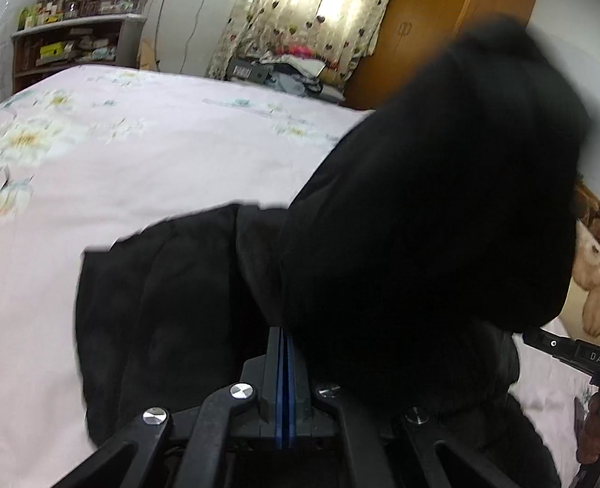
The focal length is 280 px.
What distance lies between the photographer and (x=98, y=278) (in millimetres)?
164

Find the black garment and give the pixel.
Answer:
(425,221)

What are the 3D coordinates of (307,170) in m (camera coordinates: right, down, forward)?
(0.015, -0.144, 0.536)

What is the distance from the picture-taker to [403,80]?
1.329 m

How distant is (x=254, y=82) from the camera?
1.408 meters

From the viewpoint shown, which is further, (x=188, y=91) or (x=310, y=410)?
(x=188, y=91)

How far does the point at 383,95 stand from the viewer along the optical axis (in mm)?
1487

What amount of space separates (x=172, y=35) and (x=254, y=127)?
142.9cm

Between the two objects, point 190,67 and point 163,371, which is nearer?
point 163,371

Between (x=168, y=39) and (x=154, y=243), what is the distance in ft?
6.085

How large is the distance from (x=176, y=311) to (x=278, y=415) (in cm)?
11.5

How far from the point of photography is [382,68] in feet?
4.837

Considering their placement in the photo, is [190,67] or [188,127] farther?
[190,67]

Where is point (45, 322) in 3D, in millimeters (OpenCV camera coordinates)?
(-218, 64, 160)

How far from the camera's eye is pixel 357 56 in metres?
1.585

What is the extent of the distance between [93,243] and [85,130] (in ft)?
0.963

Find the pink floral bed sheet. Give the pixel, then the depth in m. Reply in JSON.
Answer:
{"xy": [82, 203], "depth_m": 0.264}

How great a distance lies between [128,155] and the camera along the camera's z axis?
1.189 feet

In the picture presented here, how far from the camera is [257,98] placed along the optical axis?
82.9 centimetres
